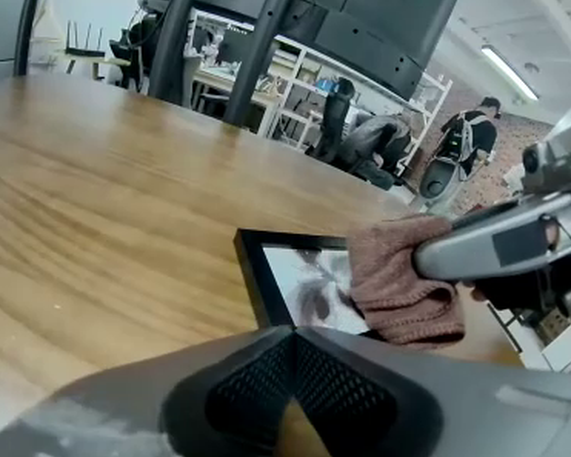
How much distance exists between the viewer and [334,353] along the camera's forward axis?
0.081m

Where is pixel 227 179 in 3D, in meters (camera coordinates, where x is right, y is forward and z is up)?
(-0.068, 0.260, 0.057)

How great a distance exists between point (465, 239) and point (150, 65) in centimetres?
172.0

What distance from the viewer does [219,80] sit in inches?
71.21

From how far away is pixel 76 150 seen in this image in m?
0.182

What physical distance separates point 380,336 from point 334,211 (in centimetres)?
18.9

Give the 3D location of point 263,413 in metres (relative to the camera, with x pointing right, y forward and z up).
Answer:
(-0.008, 0.077, -0.071)

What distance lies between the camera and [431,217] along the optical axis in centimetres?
13.3

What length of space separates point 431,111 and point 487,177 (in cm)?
156.3

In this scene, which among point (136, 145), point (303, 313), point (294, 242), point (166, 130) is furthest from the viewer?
point (166, 130)

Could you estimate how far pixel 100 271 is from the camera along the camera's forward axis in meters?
0.109

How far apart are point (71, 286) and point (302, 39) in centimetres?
65.6

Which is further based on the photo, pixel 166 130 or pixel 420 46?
pixel 420 46

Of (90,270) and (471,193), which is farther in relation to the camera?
(471,193)

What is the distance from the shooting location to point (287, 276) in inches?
6.20

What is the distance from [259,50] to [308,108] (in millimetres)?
2997

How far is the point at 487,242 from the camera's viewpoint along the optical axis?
0.335 ft

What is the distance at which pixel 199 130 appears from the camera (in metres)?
0.371

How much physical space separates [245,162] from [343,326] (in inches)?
10.29

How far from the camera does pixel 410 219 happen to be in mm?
140

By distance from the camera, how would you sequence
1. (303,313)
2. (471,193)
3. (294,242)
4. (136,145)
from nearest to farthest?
(303,313) < (294,242) < (136,145) < (471,193)

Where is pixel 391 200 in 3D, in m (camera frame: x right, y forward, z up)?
(0.239, 0.494, 0.060)

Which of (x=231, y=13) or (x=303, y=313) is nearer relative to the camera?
(x=303, y=313)
